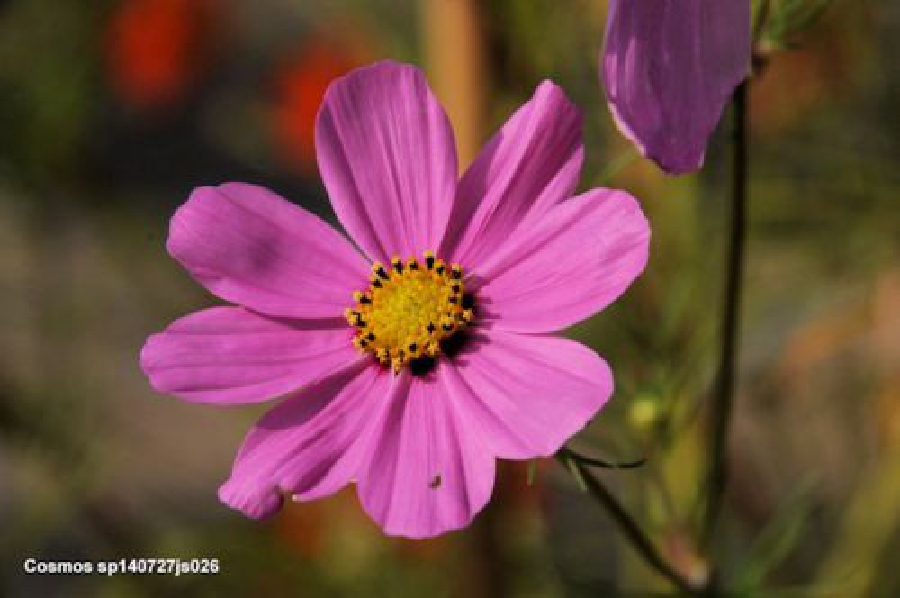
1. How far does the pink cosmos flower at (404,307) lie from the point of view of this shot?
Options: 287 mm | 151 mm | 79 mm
287 mm
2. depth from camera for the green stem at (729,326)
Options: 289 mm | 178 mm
289 mm
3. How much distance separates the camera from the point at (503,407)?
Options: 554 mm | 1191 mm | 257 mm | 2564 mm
257 mm
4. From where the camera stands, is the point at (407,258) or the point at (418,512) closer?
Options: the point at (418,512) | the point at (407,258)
the point at (418,512)
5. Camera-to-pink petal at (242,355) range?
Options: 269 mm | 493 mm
269 mm
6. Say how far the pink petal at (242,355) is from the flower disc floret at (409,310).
30 mm.
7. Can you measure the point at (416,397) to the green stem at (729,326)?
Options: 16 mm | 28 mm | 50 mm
50 mm
